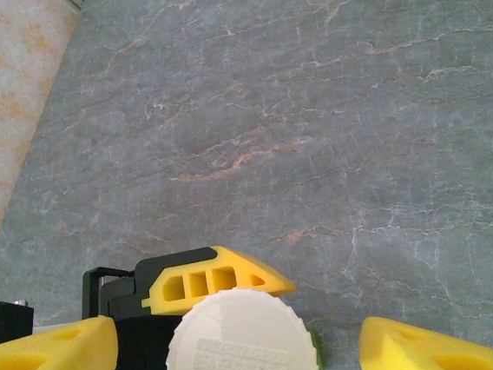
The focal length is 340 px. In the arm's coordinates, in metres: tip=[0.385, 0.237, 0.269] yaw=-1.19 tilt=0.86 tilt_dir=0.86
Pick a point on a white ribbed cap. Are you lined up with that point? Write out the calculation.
White ribbed cap: pixel (242, 356)
Going straight down, the gripper lands at: (253, 330)
Offset right in the picture: about -0.003 m
Offset up in the picture: about -0.006 m
Picture right, in the arm's axes = (cos(yaw), sin(yaw)) = (cos(-1.19), sin(-1.19)) = (0.372, -0.928)
Picture up, in the arm's axes = (-sin(yaw), cos(yaw)) = (0.928, 0.372)
Move = offset right * picture right + offset up * picture up = -0.003 * (0.372, -0.928) + (-0.006) * (0.928, 0.372) = (-0.007, 0.001) m
Target = tip + move = (0.385, 0.237) + (-0.007, 0.001) = (0.378, 0.238) m
Length of the move = sqrt((-0.007)^2 + 0.001^2) = 0.007 m
Lined up (within 0.02 m)? 0.007 < 0.02, so yes
